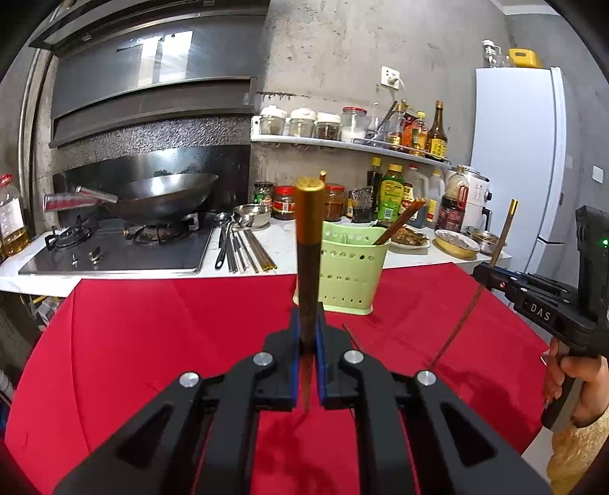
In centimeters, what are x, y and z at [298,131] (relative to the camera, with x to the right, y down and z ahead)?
(-1.8, -39.7, 66.9)

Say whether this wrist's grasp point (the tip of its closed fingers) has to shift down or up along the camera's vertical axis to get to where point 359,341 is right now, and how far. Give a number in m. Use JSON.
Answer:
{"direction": "down", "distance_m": 0.094}

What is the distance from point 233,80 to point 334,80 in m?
0.368

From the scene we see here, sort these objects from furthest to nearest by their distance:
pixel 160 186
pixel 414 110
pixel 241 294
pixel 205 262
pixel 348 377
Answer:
pixel 414 110, pixel 160 186, pixel 205 262, pixel 241 294, pixel 348 377

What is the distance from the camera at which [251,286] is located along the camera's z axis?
434mm

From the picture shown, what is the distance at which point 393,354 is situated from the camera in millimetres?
308

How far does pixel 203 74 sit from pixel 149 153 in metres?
0.336

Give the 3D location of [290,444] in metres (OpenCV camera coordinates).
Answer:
(-0.014, 0.194, 0.184)

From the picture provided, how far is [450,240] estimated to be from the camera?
0.678 m

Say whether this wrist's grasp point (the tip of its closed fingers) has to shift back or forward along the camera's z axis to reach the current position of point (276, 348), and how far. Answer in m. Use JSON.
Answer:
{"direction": "back", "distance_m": 0.046}

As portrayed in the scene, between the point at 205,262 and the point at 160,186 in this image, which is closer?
the point at 205,262

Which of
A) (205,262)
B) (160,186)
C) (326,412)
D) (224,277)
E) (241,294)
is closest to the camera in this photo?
(326,412)

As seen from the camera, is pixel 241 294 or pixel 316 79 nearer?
pixel 241 294

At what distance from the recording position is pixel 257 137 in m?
0.615

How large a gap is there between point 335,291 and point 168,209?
422 mm

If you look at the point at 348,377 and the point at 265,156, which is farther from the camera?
the point at 265,156

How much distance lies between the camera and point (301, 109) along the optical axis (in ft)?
2.068

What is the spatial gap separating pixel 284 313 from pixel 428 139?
87.1 cm

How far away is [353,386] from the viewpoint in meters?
0.066

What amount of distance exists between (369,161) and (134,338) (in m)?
0.928

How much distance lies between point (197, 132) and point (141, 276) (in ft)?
1.757

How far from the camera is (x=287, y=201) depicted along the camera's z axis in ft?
2.594

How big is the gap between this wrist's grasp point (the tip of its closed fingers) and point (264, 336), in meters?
0.222

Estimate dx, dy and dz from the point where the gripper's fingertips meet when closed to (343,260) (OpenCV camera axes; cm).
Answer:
(5.9, -2.9, 22.1)

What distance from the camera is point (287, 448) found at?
0.180 m

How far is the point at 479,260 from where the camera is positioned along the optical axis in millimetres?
669

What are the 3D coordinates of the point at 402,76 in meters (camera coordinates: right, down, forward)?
(0.417, -0.756, 0.705)
